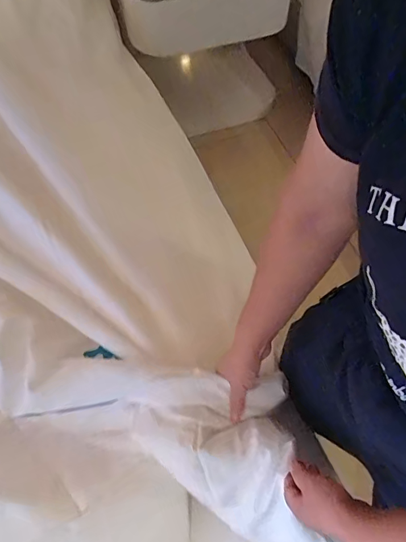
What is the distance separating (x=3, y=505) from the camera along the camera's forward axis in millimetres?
603

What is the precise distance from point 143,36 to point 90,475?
1177mm

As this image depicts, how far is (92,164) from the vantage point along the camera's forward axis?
1.066 m

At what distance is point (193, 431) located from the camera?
0.590m

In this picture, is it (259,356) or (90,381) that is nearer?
(259,356)

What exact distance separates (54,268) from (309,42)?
4.184 ft

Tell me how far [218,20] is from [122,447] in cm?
123.0

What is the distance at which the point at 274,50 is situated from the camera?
4.980 ft

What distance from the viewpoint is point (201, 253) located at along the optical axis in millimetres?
999

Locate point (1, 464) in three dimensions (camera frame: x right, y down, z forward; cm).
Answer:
(-31.5, 30.7, 66.9)

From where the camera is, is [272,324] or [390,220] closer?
[390,220]

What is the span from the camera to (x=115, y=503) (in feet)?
2.010

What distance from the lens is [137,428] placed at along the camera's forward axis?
62.1 cm

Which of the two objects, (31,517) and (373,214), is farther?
(31,517)

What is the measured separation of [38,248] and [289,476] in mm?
604

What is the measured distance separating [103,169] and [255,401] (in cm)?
71.3

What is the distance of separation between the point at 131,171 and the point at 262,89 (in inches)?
29.16

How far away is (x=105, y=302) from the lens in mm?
716

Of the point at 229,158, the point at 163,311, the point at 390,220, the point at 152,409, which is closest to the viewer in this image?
the point at 390,220

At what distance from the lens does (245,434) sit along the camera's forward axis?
0.584m

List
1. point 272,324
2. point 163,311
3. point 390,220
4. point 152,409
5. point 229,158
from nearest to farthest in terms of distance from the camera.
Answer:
point 390,220, point 272,324, point 152,409, point 163,311, point 229,158

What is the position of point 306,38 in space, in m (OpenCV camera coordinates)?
(0.372, -0.811, 1.524)

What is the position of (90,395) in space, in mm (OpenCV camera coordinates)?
(-167, 189, 634)
